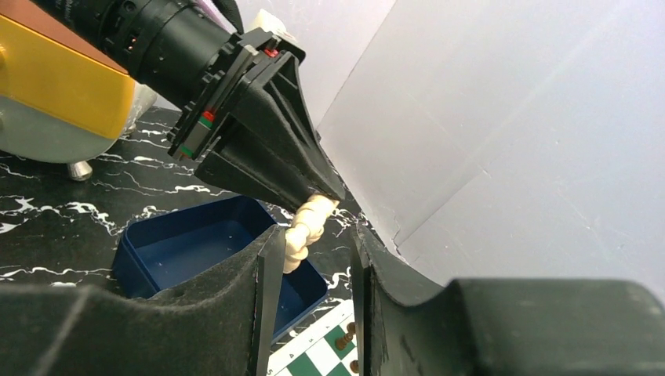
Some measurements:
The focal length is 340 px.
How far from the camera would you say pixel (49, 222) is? about 36.4 cm
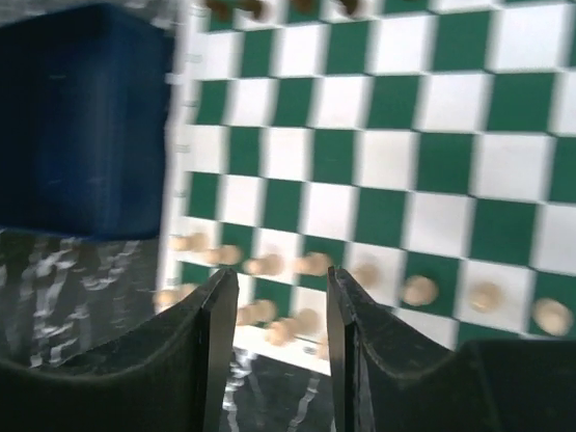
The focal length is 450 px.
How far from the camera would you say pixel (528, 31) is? about 24.7 cm
